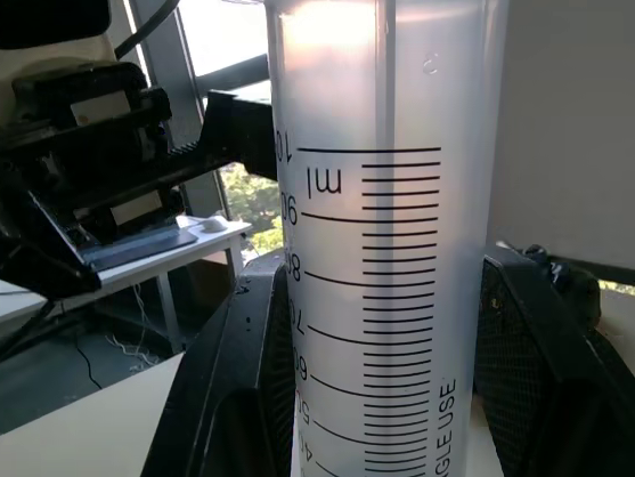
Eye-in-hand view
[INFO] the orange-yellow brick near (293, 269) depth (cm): No orange-yellow brick visible.
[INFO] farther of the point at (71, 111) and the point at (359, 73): point at (71, 111)
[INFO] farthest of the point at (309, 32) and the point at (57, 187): point at (57, 187)
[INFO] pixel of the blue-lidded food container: Not in the image.
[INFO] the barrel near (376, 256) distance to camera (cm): 6.7
